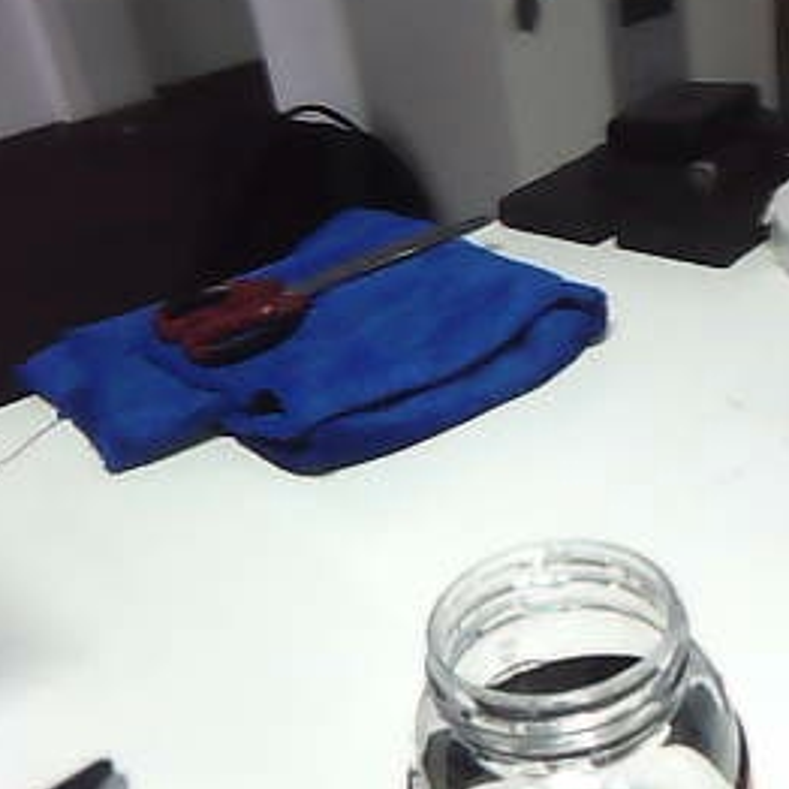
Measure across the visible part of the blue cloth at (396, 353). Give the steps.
True size ~ 23.7 cm
Endpoints: (76, 423), (603, 309)
Size in pixels = sqrt((603 - 76)**2 + (423 - 309)**2) = 539 px
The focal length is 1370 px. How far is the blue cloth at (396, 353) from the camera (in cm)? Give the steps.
Depth = focal length * true size / size in pixels = 1370 * 23.7 / 539 = 60.2 cm
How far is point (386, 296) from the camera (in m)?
0.628
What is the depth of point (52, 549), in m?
0.528
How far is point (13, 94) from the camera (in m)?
3.566
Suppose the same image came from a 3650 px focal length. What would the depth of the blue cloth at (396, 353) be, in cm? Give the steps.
Depth = focal length * true size / size in pixels = 3650 * 23.7 / 539 = 160.5 cm
